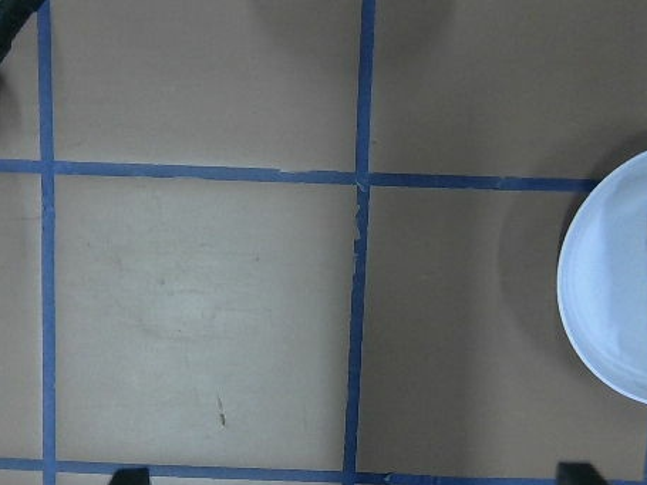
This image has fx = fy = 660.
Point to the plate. x=593, y=280
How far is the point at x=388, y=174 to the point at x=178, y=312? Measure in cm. About 19.5 cm.
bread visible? No.
